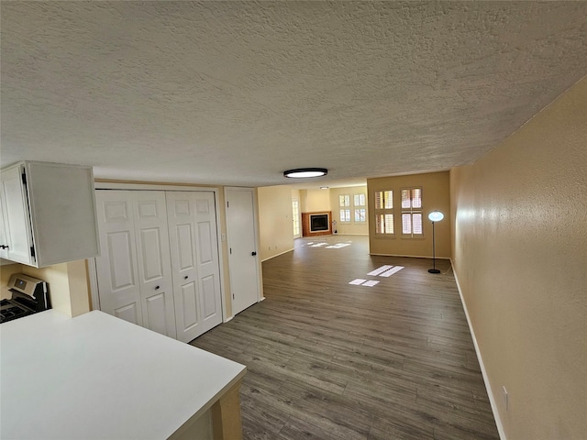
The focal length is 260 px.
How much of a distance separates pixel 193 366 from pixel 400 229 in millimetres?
6891

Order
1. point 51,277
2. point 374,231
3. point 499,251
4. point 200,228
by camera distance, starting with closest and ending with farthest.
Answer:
point 499,251 < point 51,277 < point 200,228 < point 374,231

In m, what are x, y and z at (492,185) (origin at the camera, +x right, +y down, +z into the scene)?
(1.45, -0.25, 1.93)

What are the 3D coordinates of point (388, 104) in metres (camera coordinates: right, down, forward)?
(0.32, -0.38, 0.88)

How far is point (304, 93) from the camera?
753mm

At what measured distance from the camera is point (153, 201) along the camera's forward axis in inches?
115

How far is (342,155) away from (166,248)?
232 cm

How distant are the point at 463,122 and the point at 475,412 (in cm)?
217

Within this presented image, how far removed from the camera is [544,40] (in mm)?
534

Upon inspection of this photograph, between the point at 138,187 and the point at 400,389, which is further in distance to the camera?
the point at 138,187

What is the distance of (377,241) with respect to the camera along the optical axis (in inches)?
303

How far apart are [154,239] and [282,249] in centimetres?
613

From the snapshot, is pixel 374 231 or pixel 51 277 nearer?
pixel 51 277

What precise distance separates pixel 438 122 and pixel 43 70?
4.23 ft

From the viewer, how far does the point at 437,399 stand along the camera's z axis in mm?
2150

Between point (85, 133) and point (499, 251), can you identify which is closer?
point (85, 133)

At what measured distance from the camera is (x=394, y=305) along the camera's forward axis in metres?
4.02

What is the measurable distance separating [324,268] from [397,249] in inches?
93.6

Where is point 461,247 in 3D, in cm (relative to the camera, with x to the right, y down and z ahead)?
(264, 44, 415)

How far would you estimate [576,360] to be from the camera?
33.9 inches

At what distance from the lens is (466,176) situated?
11.0 ft

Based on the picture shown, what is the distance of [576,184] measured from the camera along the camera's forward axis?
0.85 m

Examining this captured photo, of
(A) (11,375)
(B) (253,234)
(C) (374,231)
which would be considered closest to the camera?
(A) (11,375)
